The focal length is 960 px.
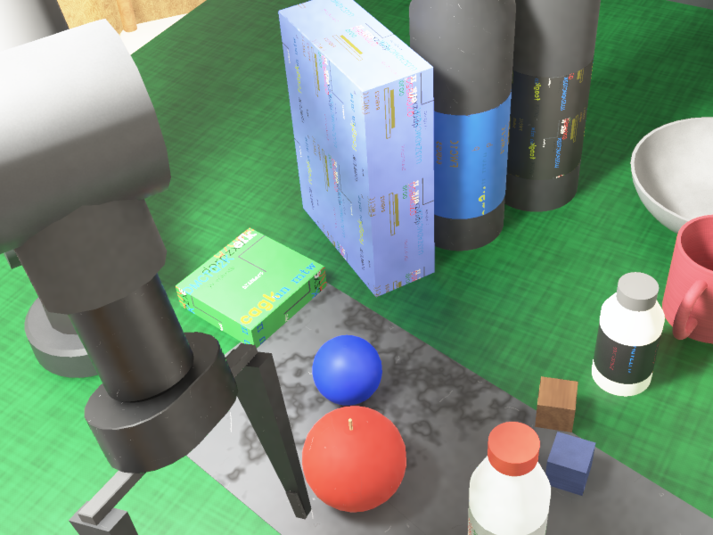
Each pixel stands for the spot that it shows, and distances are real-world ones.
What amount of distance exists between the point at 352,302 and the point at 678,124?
0.379 meters

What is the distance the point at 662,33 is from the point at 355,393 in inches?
27.30

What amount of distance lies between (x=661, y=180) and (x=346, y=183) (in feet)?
1.099

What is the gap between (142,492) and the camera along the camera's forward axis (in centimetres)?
74.1

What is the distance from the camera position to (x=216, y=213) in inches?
38.72

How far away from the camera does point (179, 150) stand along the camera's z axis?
106.9cm

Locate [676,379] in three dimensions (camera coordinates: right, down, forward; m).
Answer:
(0.263, 0.092, 0.790)

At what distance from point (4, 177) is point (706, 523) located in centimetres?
54.9

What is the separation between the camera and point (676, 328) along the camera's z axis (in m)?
0.775

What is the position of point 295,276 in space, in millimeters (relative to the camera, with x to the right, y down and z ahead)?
(-55, 8, 867)

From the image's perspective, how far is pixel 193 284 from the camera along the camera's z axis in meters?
0.867

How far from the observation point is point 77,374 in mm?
823

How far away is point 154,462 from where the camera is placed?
447 millimetres

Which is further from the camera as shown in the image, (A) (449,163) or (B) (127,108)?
(A) (449,163)

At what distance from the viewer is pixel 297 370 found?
0.820 m

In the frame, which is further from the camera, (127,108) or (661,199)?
(661,199)
